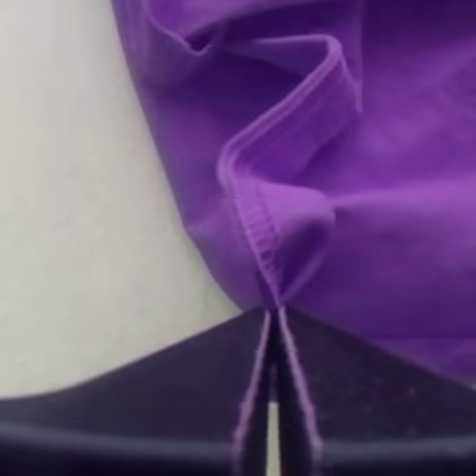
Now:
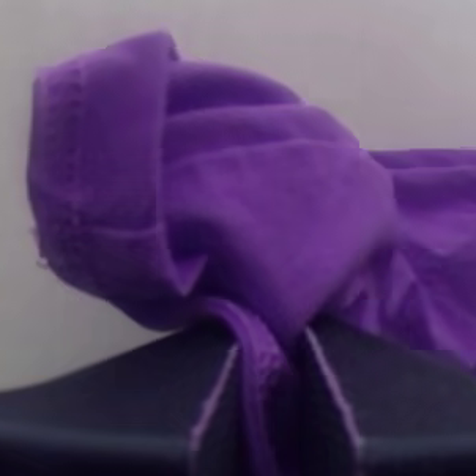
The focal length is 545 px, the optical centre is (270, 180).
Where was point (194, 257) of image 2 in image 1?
moved
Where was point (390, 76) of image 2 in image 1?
out of view
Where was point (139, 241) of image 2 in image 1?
moved
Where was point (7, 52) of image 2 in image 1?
out of view
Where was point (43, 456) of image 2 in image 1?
on the gripper
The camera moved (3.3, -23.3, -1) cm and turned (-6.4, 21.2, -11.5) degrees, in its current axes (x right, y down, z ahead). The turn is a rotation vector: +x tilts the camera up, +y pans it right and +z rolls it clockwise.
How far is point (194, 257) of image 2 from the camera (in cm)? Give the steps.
In image 1: it moved, so can't triangulate
Estimated depth ~ 9.4 cm
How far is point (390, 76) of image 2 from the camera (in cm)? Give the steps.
In image 1: out of view, so can't triangulate
Estimated depth ~ 32.2 cm
